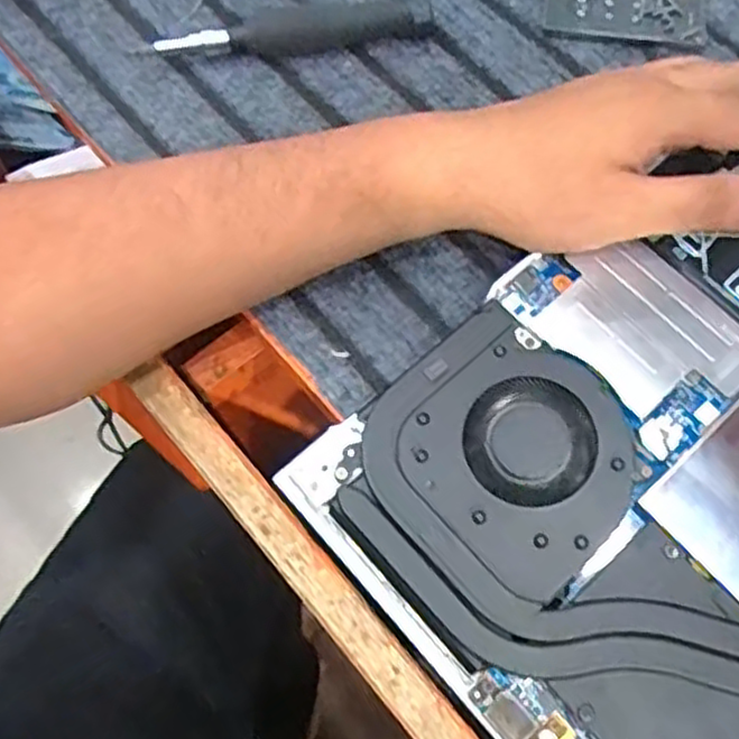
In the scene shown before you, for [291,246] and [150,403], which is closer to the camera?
[291,246]

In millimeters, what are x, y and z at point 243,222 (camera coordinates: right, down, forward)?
(-45, -54, 286)

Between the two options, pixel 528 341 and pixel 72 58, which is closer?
pixel 528 341

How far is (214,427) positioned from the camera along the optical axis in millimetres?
318

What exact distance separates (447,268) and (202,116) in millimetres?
142

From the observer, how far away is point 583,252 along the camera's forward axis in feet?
1.001

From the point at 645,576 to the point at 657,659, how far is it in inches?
1.05

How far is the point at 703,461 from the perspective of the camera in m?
0.275

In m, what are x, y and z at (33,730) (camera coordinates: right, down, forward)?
(-0.194, 0.209, 0.465)

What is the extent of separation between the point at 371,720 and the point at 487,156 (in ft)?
2.742

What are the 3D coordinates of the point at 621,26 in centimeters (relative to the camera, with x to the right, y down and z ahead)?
(12.7, -17.2, 38.1)

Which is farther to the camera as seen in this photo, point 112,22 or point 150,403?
point 112,22

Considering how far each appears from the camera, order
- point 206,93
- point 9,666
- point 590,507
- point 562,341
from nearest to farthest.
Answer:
point 590,507
point 562,341
point 206,93
point 9,666

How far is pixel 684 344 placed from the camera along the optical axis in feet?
0.965

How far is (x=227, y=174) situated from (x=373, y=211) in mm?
56

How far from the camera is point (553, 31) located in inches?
15.08

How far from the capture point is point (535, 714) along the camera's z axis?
253 mm

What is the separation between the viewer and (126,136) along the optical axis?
14.84 inches

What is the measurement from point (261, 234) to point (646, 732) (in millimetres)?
213

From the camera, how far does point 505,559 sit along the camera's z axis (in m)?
0.268

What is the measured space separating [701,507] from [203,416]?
0.195 meters

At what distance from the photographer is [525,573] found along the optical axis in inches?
10.45

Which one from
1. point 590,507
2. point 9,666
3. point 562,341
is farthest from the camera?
point 9,666
